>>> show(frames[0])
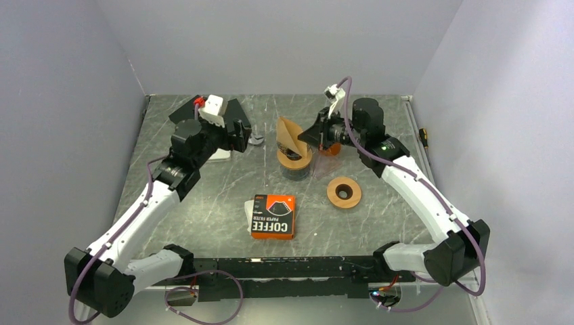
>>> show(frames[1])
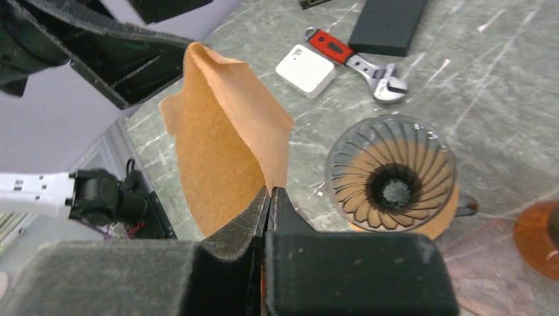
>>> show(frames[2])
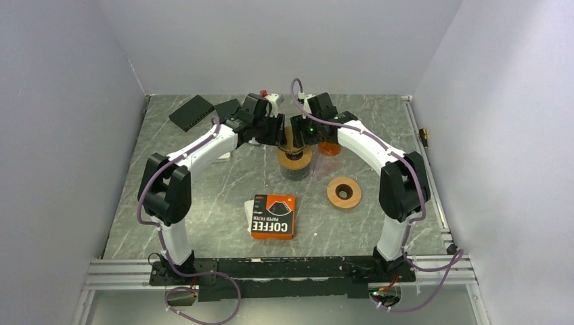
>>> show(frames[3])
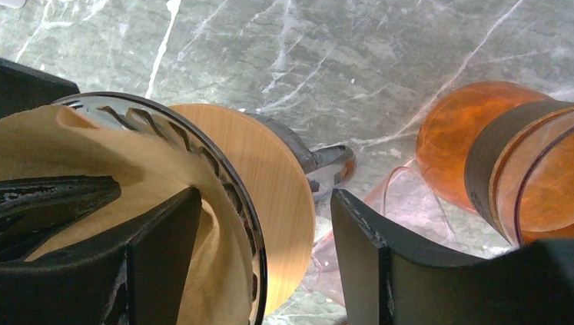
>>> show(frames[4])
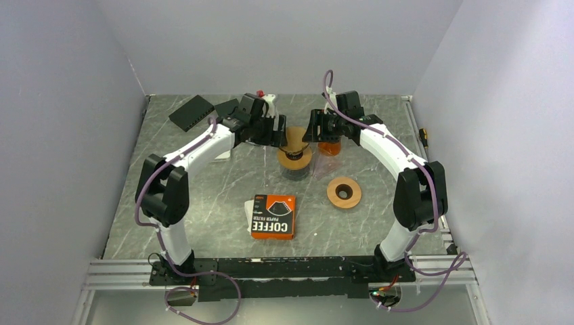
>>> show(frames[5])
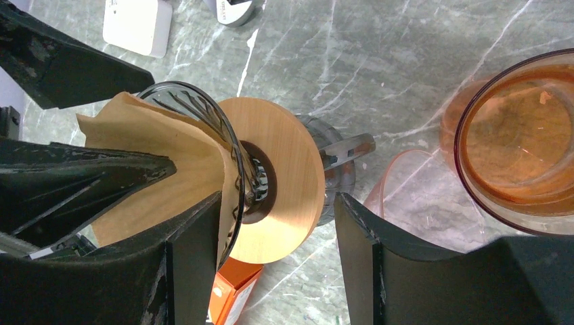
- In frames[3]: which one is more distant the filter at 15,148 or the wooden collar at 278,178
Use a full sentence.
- Between the filter at 15,148 and the wooden collar at 278,178, the object deeper in the scene is the wooden collar.
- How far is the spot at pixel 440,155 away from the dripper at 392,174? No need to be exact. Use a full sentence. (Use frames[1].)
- Taking depth into account, the spot at pixel 440,155 and the dripper at 392,174 are 7 centimetres apart.
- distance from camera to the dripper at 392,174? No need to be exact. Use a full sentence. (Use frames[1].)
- The range from the camera to the dripper at 392,174 is 31 centimetres.
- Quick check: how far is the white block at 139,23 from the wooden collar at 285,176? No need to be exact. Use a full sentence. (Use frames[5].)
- The wooden collar at 285,176 lies at a distance from the white block at 139,23 of about 31 centimetres.
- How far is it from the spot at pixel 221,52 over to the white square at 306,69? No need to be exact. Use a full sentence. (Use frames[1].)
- Going straight from the spot at pixel 221,52 to the white square at 306,69 covers 26 centimetres.
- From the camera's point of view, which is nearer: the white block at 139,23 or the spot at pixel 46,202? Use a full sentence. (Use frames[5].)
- Checking the white block at 139,23 against the spot at pixel 46,202, the one with less depth is the spot at pixel 46,202.
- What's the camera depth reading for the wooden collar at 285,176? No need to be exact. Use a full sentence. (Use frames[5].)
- The depth at the wooden collar at 285,176 is 19 centimetres.
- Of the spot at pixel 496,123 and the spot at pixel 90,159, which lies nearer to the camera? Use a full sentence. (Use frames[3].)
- The spot at pixel 496,123 and the spot at pixel 90,159 differ in depth, and the closer of them is the spot at pixel 90,159.
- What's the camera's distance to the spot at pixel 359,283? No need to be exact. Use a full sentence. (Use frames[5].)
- The camera sees the spot at pixel 359,283 at a depth of 10 centimetres.
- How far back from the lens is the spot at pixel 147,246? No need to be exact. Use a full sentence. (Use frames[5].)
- The spot at pixel 147,246 sits 8 centimetres from the camera.
